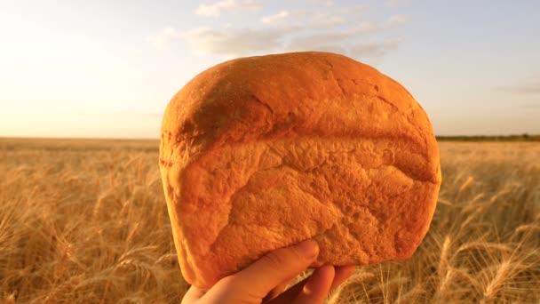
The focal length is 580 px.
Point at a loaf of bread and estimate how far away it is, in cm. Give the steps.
Location: (295, 164)
Edge pixels: (162, 169), (436, 158)
Size in the image = √((436 − 162)² + (169 − 158)²) = 274 px
Physical size ≈ 19.5 cm
Distance = focal length × physical size / size in the image = 580 × 19.5 / 274 = 41.3 cm
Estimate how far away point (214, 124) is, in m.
0.382
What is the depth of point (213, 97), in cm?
38.6
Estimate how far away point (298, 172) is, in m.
0.420
